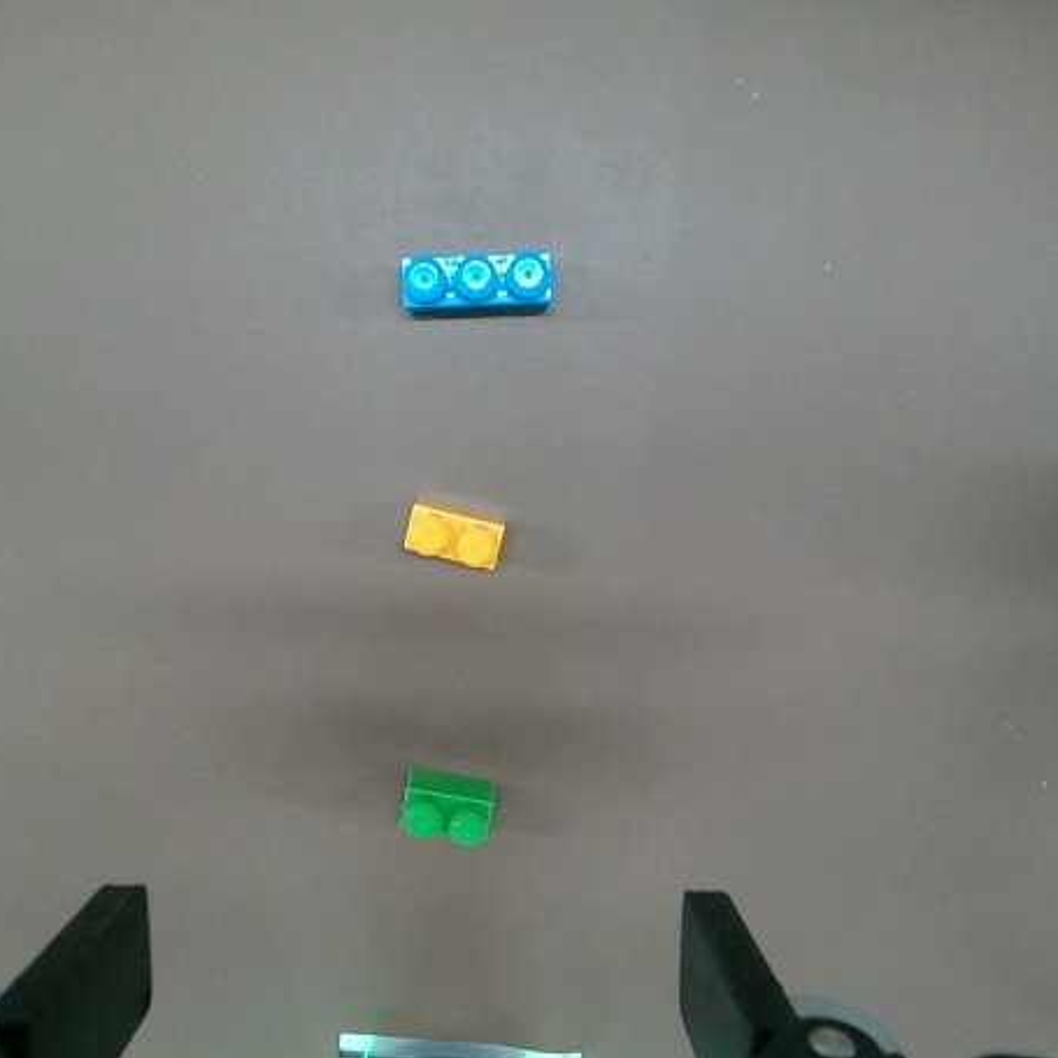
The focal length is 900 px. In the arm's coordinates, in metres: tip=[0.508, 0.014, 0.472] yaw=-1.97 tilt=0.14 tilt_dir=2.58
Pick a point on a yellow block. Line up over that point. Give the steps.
Yellow block: pixel (440, 533)
Going straight down, the gripper lands at: (477, 501)
Gap right in the image ≈ -0.023 m
Gap up in the image ≈ -0.015 m
Image right, in the arm's axes = (cos(yaw), sin(yaw)) = (cos(-1.97), sin(-1.97)) = (-0.389, -0.921)
Image up, in the arm's axes = (-sin(yaw), cos(yaw)) = (0.921, -0.389)
Move = gap right × image right + gap up × image up = -0.023 × (-0.389, -0.921) + (-0.015) × (0.921, -0.389) = (-0.005, 0.027) m
Target = tip + move = (0.508, 0.014) + (-0.005, 0.027) = (0.503, 0.041) m
Distance to move = √((-0.005)² + 0.027²) = 0.027 m
Lined up to begin with (within 0.02 m)? 0.027 ≥ 0.02, so no
